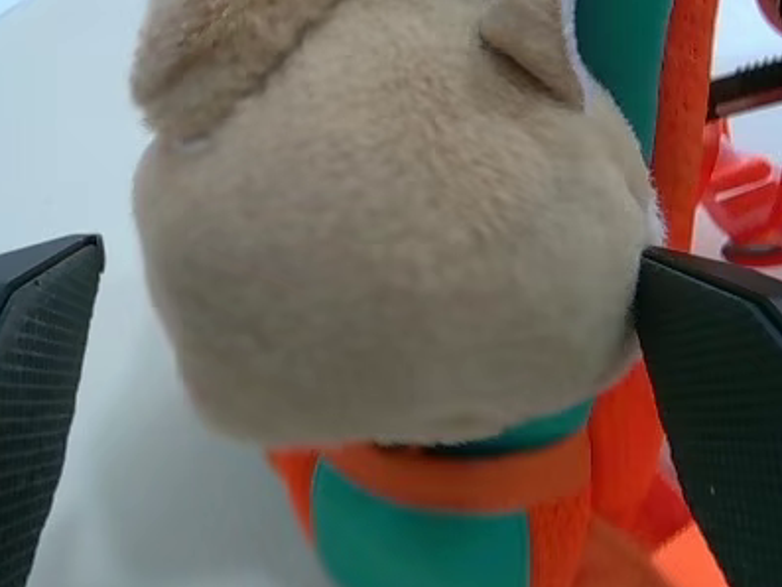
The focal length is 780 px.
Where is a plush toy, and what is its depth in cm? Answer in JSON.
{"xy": [398, 213], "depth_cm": 9.0}
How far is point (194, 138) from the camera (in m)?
0.101
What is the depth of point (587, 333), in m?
0.095
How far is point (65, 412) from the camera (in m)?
0.100
